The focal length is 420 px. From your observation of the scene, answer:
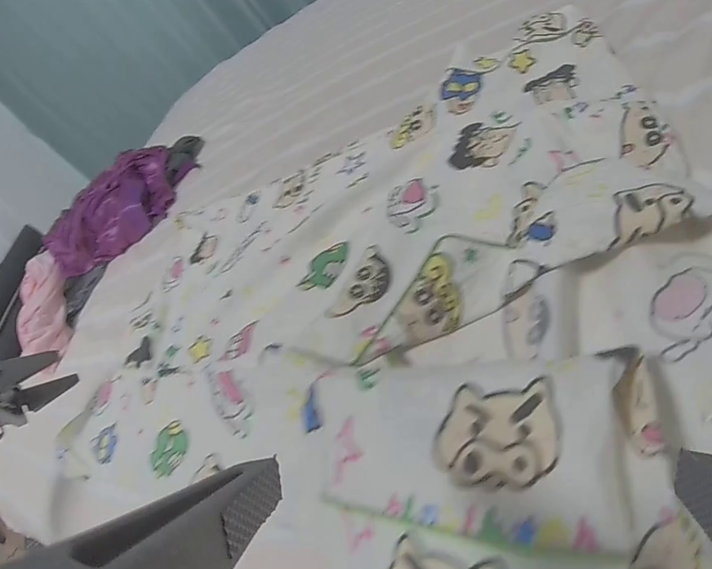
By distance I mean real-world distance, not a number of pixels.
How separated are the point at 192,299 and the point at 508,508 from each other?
1.313ft

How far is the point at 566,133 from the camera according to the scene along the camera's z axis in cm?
23.2

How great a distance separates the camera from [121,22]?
1634 mm

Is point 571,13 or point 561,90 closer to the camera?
point 561,90

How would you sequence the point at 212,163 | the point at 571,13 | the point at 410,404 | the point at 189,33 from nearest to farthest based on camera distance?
the point at 410,404
the point at 571,13
the point at 212,163
the point at 189,33

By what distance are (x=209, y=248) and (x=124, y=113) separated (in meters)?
2.051

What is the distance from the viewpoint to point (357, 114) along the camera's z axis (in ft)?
1.503

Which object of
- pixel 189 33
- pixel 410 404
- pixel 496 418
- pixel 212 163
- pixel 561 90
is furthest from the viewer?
pixel 189 33

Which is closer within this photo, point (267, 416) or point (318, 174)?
point (267, 416)

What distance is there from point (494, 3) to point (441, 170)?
312 millimetres

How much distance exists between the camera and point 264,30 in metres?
1.592

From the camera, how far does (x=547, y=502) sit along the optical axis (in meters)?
0.112

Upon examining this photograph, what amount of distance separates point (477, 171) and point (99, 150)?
2.628 m

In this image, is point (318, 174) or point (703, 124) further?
point (318, 174)

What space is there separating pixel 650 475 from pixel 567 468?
0.027 meters

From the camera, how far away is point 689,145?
184 mm

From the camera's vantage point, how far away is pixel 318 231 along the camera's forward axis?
1.178 ft

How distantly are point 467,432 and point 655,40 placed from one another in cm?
31.8

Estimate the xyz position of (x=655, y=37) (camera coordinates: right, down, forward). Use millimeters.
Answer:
(222, -193, 238)

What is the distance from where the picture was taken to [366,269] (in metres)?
0.285

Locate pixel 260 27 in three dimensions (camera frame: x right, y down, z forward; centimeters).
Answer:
(-43.3, -102.5, 157.9)

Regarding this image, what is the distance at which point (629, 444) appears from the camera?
11.5cm

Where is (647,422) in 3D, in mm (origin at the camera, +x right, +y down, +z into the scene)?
(95, 49, 117)
